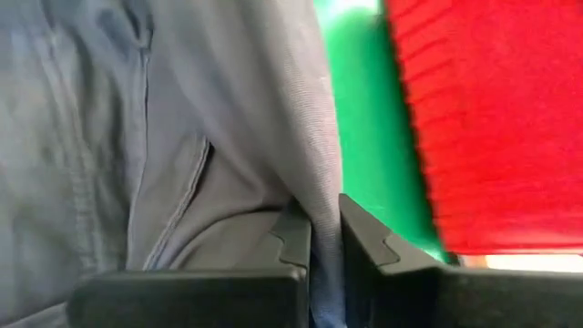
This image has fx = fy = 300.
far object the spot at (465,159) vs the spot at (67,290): the spot at (465,159)
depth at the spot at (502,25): 0.306 m
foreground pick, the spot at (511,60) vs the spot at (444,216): the spot at (511,60)
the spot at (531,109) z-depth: 0.287 m
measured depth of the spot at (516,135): 0.298 m
